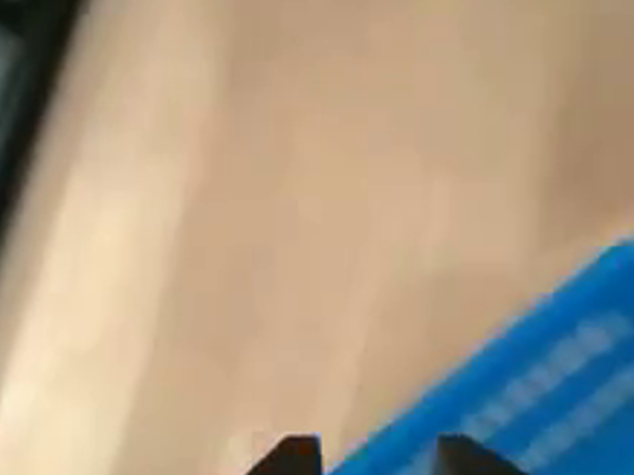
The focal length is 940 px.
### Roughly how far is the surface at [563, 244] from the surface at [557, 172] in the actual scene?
~2.5 centimetres

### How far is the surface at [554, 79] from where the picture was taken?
~30.5 centimetres

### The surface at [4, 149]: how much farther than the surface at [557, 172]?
~14.0 centimetres

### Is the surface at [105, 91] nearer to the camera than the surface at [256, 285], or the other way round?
The surface at [256, 285]

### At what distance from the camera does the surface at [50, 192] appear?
~41.4 centimetres

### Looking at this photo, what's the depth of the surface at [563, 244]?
~27.6 centimetres

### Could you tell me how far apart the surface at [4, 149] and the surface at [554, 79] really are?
~25.1 centimetres

